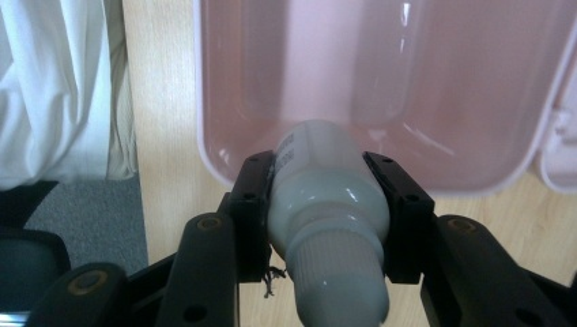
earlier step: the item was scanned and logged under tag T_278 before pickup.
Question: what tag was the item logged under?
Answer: tag T_278

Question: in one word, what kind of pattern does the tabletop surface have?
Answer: woodgrain

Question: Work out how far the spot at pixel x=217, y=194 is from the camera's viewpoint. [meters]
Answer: 0.278 m

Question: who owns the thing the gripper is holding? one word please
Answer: unknown

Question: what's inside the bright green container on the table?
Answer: the container on the table is pink, not green, and it looks empty.

